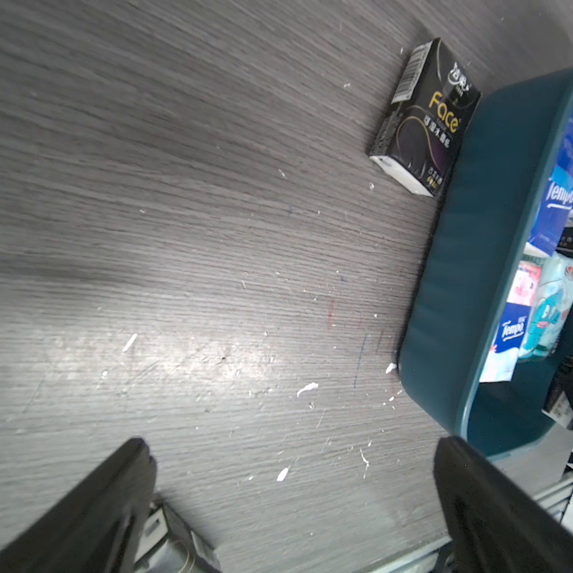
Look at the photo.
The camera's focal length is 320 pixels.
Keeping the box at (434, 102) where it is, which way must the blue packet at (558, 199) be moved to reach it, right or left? left
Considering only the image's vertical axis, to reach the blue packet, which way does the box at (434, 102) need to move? down
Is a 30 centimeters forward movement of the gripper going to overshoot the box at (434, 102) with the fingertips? yes
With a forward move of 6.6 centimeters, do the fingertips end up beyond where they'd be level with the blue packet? no
